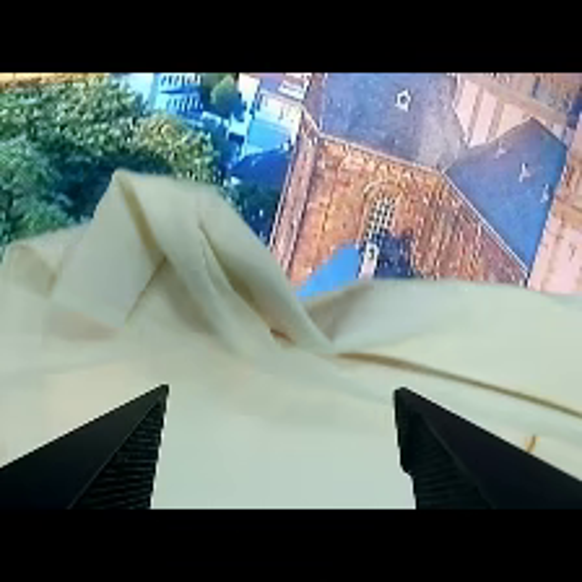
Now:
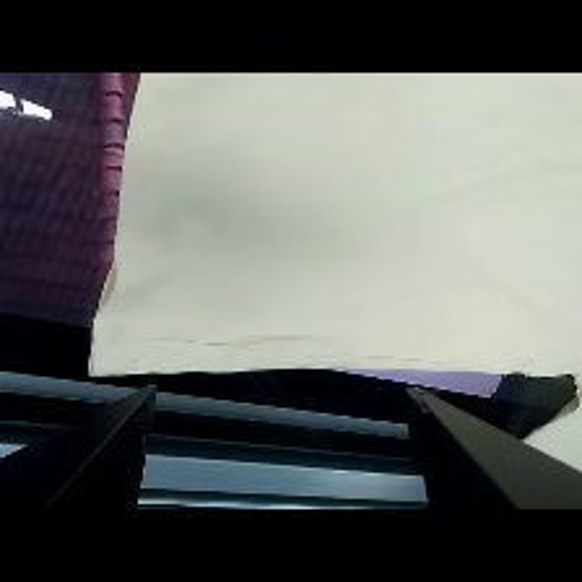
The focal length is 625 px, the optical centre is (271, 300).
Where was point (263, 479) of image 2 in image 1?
out of view
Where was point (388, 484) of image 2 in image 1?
out of view
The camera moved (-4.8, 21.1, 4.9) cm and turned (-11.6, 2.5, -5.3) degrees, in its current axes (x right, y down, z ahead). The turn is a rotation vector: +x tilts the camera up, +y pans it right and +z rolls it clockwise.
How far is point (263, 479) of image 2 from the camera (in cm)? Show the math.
Same point in image 1: out of view, so can't triangulate
Depth by eye ≈ 44.6 cm
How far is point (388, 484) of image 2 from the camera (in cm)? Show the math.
Same point in image 1: out of view, so can't triangulate
Depth by eye ≈ 49.9 cm
